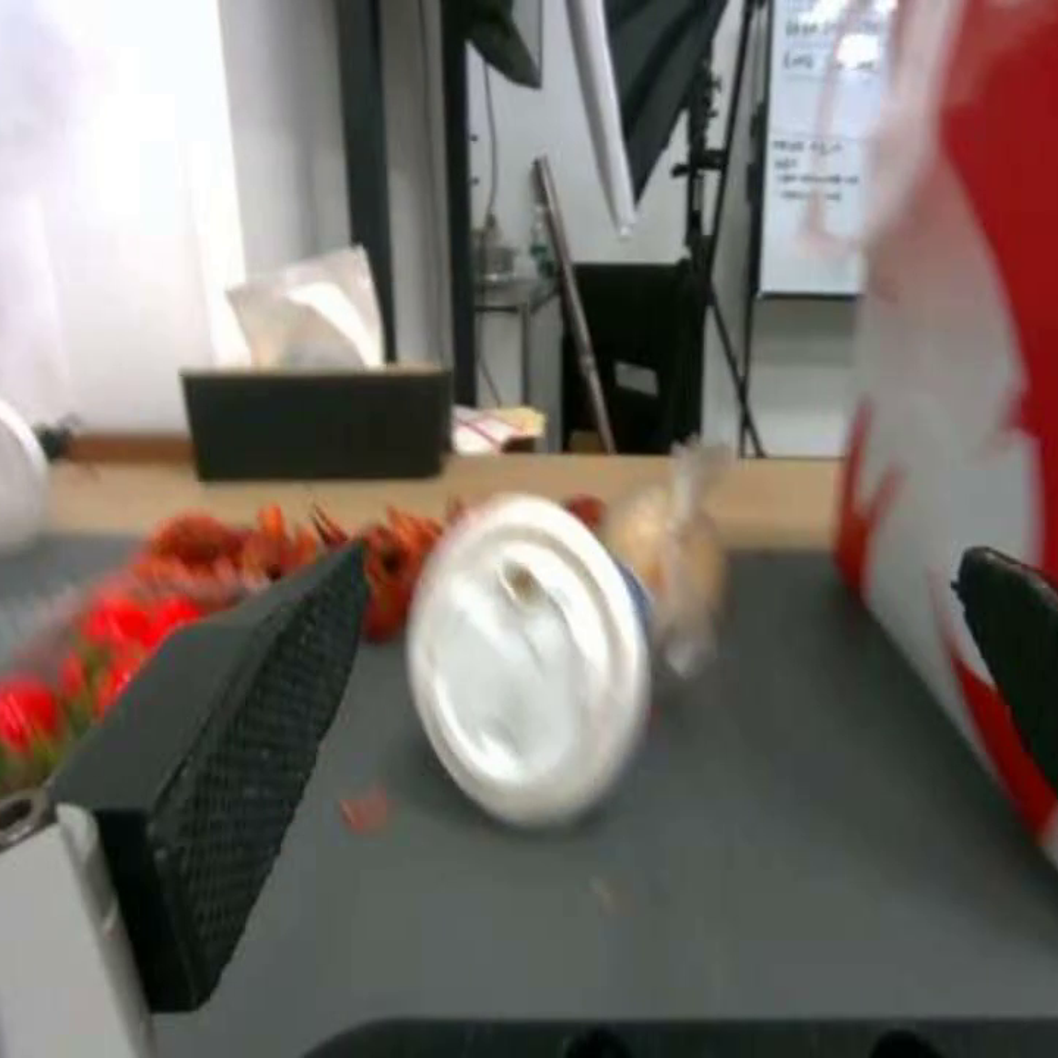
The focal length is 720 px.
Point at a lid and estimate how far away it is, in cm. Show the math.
Location: (526, 637)
Opposite edges: (417, 708), (639, 613)
Apparent span = √((639 - 417)² + (708 - 613)²) = 241 px
True span ≈ 8.8 cm
Distance from the camera = focal length × true span / apparent span = 720 × 8.8 / 241 = 26.3 cm
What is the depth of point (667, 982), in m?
0.214
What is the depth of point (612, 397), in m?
2.725
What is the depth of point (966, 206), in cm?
27.3
